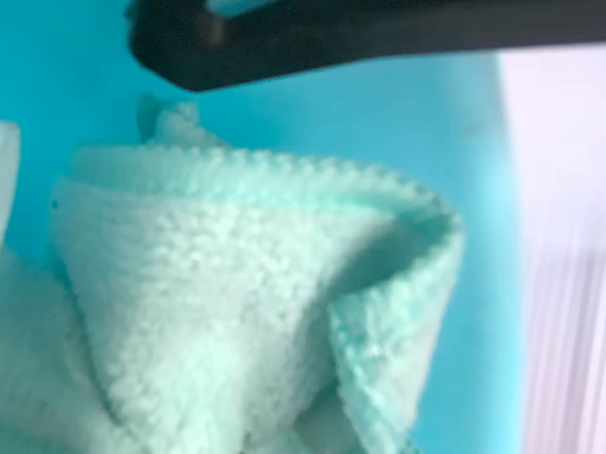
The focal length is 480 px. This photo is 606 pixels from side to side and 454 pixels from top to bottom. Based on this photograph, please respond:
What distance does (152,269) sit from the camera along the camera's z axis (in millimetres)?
67

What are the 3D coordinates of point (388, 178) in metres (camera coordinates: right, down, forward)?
(0.011, -0.007, 0.073)

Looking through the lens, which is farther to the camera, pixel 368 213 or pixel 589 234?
pixel 589 234

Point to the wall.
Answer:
(570,159)

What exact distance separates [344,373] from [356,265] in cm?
1.5

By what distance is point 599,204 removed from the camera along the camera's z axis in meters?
0.55

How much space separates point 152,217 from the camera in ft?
0.22

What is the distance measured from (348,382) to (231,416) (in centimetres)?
1.8

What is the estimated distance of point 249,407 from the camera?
7.7 cm

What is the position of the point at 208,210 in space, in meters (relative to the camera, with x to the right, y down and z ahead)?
(-0.014, -0.002, 0.066)

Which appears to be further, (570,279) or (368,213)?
(570,279)

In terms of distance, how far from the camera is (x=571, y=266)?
0.55 metres

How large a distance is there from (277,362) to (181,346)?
0.049 ft

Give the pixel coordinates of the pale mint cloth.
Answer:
(183, 282)

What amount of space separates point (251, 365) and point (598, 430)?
0.55 meters

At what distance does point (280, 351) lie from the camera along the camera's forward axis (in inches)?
2.94

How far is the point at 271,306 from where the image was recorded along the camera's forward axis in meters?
0.07

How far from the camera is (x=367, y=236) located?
0.07 m
